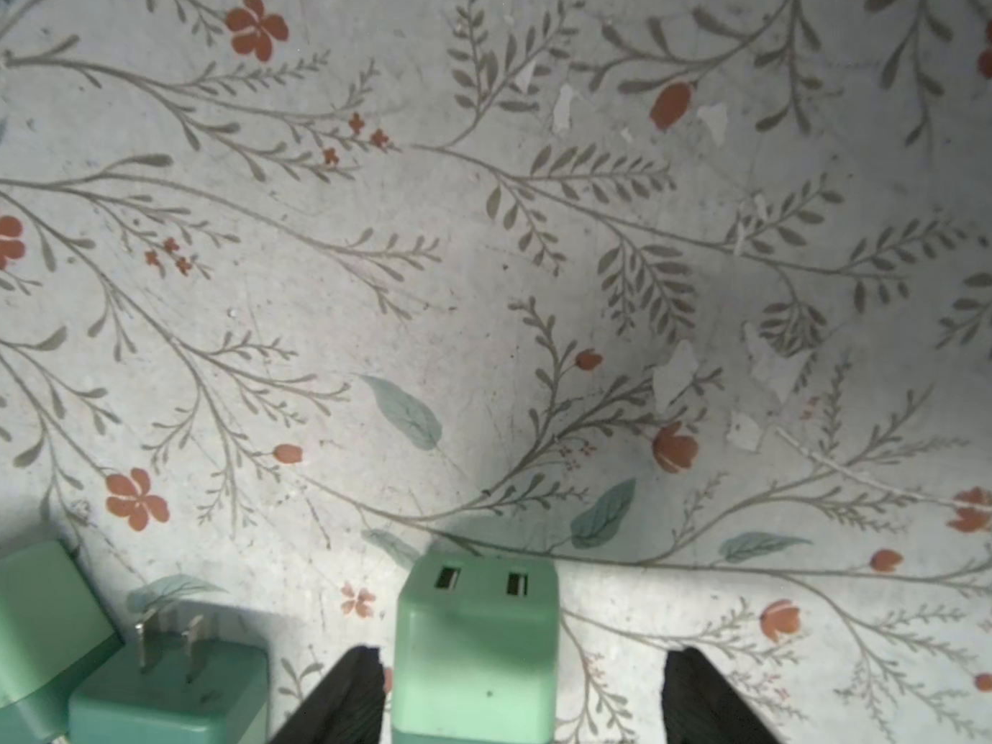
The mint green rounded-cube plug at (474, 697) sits 3.1 centimetres from the gripper's fingertips.
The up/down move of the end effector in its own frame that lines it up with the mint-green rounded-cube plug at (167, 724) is 3.5 centimetres down.
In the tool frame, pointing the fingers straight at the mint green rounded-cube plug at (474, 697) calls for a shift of 1.5 centimetres left and 2.4 centimetres down.
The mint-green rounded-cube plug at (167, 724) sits 10.0 centimetres from the gripper's fingertips.
